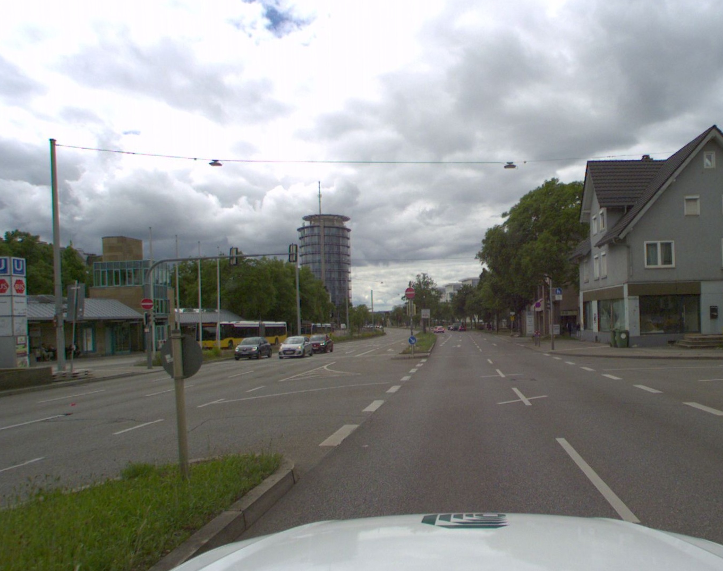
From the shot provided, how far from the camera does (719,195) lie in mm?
25681

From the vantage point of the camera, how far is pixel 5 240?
70926 millimetres

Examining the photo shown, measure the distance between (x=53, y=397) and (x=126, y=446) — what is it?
12.1 m

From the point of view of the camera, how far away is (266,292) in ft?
258

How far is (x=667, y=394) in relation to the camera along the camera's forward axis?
9862 millimetres

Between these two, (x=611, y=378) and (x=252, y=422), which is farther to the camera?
(x=611, y=378)

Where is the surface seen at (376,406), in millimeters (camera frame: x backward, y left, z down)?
(-10335, -377, 2396)

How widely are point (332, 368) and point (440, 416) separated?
14.7 metres

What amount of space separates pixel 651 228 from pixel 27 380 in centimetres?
2888

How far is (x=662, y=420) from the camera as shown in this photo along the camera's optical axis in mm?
7192

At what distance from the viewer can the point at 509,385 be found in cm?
1284

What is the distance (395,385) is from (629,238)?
19.4 m

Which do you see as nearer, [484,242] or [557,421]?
[557,421]

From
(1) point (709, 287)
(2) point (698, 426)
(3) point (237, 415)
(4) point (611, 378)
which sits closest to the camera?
(2) point (698, 426)

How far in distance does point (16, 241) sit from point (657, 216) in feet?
239

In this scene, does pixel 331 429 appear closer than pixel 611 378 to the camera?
Yes

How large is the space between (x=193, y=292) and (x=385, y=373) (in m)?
63.2

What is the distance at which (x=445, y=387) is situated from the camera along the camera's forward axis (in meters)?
13.2

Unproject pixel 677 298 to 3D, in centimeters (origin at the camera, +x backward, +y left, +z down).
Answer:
(-2901, -1970, 72)

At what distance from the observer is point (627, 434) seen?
255 inches

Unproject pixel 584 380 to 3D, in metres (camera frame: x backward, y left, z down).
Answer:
(-13.24, -6.21, 2.58)

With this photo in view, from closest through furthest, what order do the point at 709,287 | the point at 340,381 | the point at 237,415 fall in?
the point at 237,415 < the point at 340,381 < the point at 709,287

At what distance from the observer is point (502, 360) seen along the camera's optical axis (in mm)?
22501
